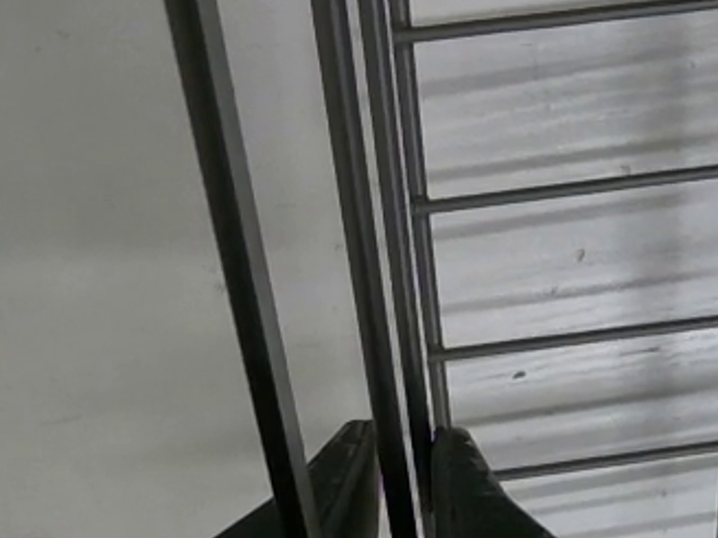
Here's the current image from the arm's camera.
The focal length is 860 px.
depth of pixel (58, 342)
Tell me briefly.

185 millimetres.

Which is nearest the camera out of pixel (587, 68) and pixel (198, 532)? Tell me briefly.

Looks like pixel (587, 68).

Seen from the camera, which is farther off, pixel (279, 49) or pixel (519, 418)? Tell me briefly.

Probably pixel (519, 418).

Can you tell how far pixel (298, 256) is from the camera? Tell me briefly.

About 178 millimetres from the camera.

